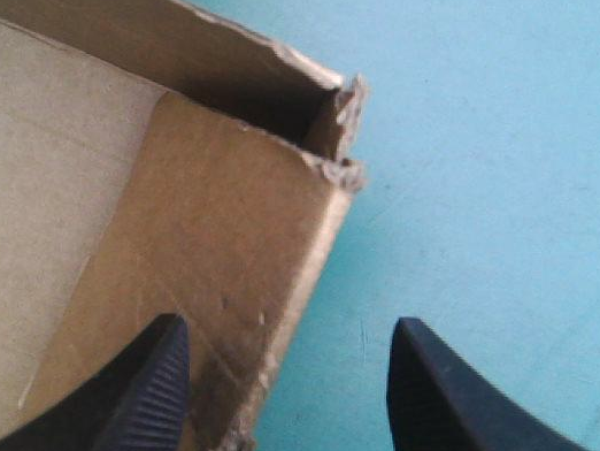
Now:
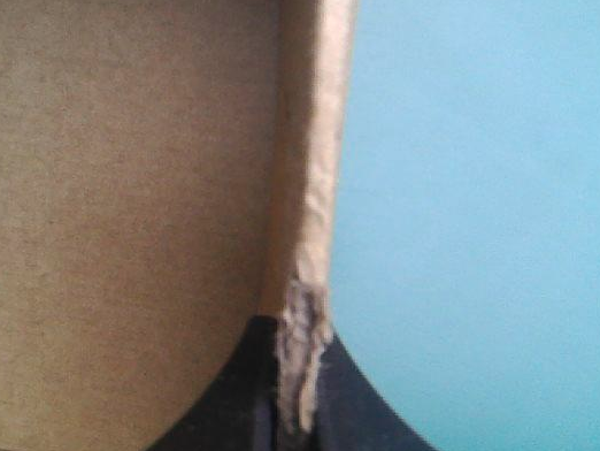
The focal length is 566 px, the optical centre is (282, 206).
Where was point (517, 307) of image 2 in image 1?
out of view
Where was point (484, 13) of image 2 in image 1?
out of view
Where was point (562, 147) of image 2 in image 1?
out of view
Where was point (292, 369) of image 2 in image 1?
moved
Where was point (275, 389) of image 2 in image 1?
on the gripper
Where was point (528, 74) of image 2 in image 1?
out of view
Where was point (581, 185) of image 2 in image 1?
out of view
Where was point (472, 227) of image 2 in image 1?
out of view
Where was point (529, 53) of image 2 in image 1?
out of view
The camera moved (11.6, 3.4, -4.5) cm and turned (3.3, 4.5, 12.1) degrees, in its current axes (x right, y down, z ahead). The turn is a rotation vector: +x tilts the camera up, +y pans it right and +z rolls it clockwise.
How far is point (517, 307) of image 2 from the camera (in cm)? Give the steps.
Same point in image 1: out of view, so can't triangulate
Depth ≈ 28.1 cm
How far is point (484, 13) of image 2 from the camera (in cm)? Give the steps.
Same point in image 1: out of view, so can't triangulate
Depth ≈ 27.2 cm
